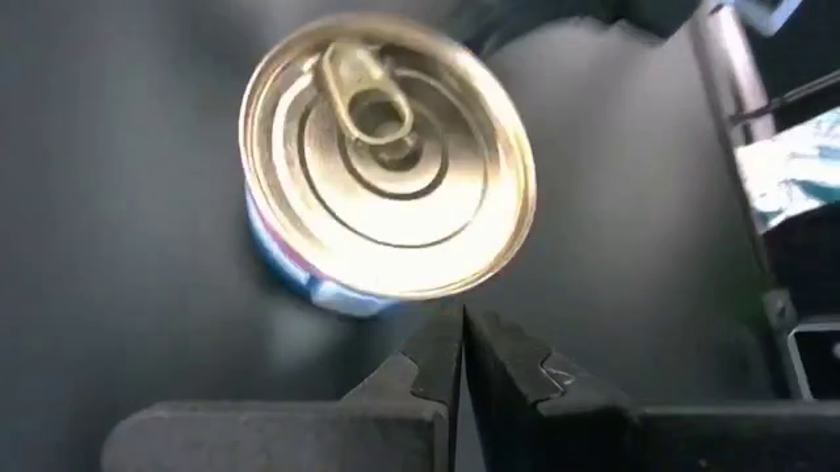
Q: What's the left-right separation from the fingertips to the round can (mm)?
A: Left by 19 mm.
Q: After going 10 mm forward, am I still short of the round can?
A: Yep.
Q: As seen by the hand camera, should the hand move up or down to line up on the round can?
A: Up.
